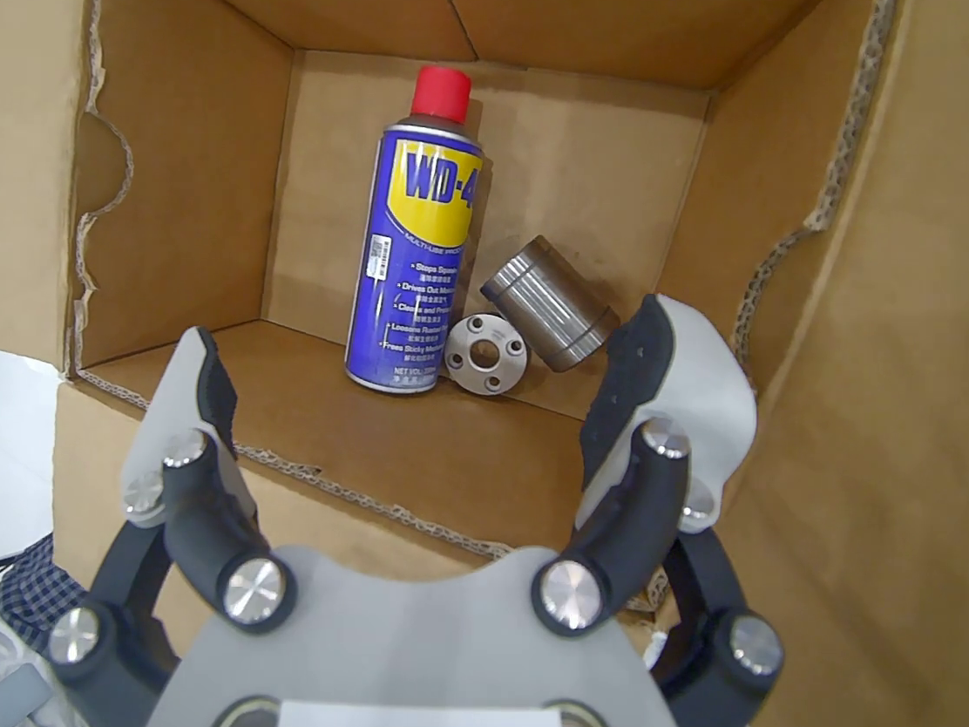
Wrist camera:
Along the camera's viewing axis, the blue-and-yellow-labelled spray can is 241 millimeters out.
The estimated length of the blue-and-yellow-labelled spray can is 196 millimeters.
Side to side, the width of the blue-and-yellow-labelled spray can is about 62 millimeters.
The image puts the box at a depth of 240 millimeters.
